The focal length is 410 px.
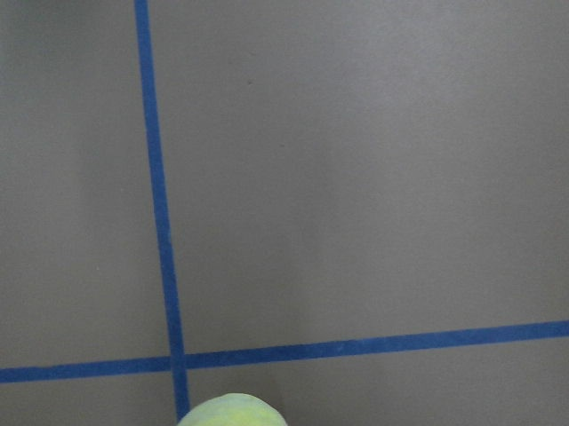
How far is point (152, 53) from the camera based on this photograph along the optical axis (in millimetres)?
301

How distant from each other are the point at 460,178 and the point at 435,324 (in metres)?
0.097

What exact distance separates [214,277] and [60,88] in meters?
0.183

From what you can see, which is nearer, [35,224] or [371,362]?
[371,362]

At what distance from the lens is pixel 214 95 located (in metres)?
0.293

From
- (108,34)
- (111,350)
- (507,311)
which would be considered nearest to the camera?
(507,311)

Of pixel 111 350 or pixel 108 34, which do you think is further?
pixel 108 34

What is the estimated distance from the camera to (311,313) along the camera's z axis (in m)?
0.273

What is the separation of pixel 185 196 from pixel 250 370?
0.416 feet

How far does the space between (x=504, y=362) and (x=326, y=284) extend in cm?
12.1

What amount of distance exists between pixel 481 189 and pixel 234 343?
193 mm

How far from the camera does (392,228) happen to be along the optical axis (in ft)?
0.895

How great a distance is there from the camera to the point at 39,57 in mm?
309

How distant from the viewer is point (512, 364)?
0.258 m

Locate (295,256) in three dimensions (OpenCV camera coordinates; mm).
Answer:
(7, 31, 278)

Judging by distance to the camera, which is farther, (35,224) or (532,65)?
(35,224)

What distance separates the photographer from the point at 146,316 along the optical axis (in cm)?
28.4

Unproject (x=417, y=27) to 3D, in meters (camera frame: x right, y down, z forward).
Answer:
(0.092, -0.128, 0.283)

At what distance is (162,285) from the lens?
0.285 metres

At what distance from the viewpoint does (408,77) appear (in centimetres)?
28.0

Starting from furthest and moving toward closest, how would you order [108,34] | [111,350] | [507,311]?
[108,34] > [111,350] > [507,311]

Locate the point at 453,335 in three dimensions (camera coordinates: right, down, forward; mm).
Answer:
(109, 79, 263)

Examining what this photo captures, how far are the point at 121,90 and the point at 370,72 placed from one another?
180 mm
